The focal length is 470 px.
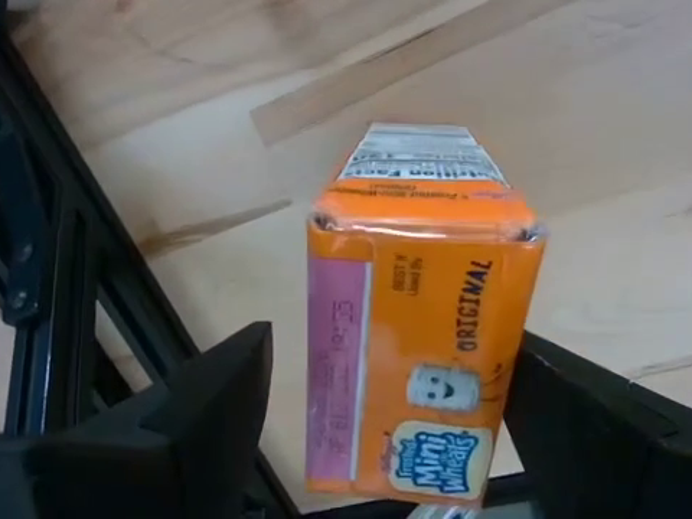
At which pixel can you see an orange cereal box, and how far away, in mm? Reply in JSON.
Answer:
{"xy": [421, 332], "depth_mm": 89}

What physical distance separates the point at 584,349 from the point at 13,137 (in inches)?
10.72

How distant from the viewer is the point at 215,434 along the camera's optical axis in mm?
71

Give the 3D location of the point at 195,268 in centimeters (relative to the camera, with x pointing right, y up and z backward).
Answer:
(-7.6, -0.5, -23.5)

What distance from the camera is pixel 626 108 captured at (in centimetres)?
18.1

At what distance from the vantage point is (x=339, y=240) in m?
0.08

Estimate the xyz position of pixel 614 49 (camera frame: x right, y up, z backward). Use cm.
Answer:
(10.0, 7.8, -17.3)

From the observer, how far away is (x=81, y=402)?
0.18m

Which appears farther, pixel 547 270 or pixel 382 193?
pixel 547 270

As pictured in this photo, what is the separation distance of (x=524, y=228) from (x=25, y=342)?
185 mm

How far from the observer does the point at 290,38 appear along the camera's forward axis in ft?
0.61

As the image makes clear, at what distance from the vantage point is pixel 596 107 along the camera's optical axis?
7.15 inches

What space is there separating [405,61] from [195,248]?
130 mm

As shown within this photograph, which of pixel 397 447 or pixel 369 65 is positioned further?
pixel 369 65

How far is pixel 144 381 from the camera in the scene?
257mm

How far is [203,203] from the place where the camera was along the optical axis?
22.0 centimetres

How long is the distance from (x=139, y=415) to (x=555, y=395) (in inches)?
2.60

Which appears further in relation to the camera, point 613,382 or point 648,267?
point 648,267
